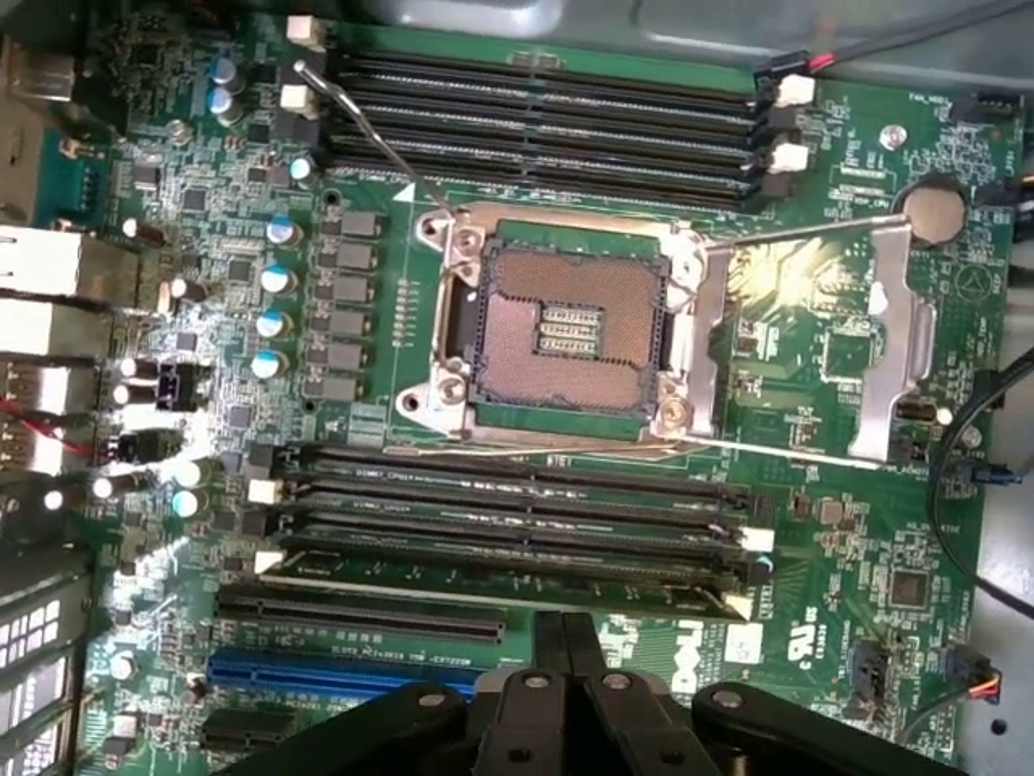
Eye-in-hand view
* **the ram distance to camera:** 7.5 in
* **breadth of the bare CPU socket:** 2.3 in
* **depth at the bare CPU socket:** 8.2 in
